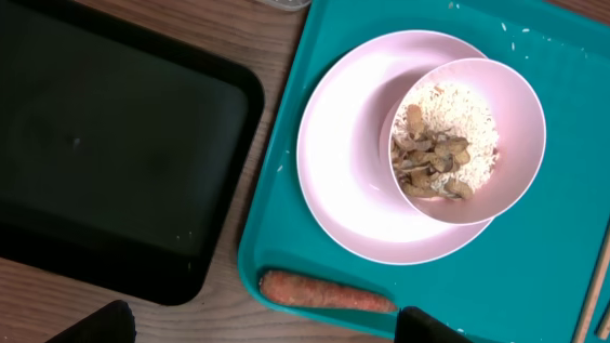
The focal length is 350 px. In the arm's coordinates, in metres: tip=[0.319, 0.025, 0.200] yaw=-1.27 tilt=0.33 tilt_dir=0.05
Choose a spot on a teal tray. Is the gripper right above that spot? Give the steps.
Teal tray: at (504, 290)
Spot straight below the gripper: (244, 202)
Offset right in the image ≈ 0.245 m
Offset up in the image ≈ -0.084 m
Image right, in the arm's axes = (cos(yaw), sin(yaw)) = (cos(-1.27), sin(-1.27)) = (0.296, -0.955)
Image up, in the arm's axes = (-sin(yaw), cos(yaw)) = (0.955, 0.296)
Move = offset right × image right + offset up × image up = 0.245 × (0.296, -0.955) + (-0.084) × (0.955, 0.296) = (-0.008, -0.259) m
Goal = tip + move = (0.319, 0.025) + (-0.008, -0.259) = (0.311, -0.234) m
Length of the move = √((-0.008)² + (-0.259)²) = 0.259 m
Lined up (within 0.02 m)? 0.259 ≥ 0.02, so no
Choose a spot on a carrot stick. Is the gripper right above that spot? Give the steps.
Carrot stick: at (290, 290)
Spot straight below the gripper: (244, 202)
Offset right in the image ≈ 0.036 m
Offset up in the image ≈ -0.069 m
Image right, in the arm's axes = (cos(yaw), sin(yaw)) = (cos(-1.27), sin(-1.27)) = (0.296, -0.955)
Image up, in the arm's axes = (-sin(yaw), cos(yaw)) = (0.955, 0.296)
Move = offset right × image right + offset up × image up = 0.036 × (0.296, -0.955) + (-0.069) × (0.955, 0.296) = (-0.055, -0.055) m
Goal = tip + move = (0.319, 0.025) + (-0.055, -0.055) = (0.264, -0.030) m
Length of the move = √((-0.055)² + (-0.055)²) = 0.078 m
Lined up (within 0.02 m)? 0.078 ≥ 0.02, so no
